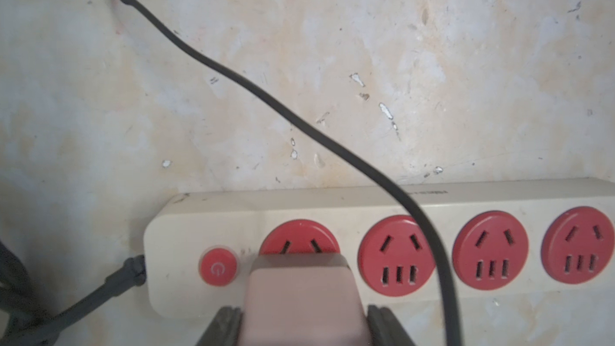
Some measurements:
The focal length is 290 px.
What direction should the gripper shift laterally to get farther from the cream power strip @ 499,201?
left
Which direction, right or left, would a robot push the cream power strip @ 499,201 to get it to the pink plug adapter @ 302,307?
left
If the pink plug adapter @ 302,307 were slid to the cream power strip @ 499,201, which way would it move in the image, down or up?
up
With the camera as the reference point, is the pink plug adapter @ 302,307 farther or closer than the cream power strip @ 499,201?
closer
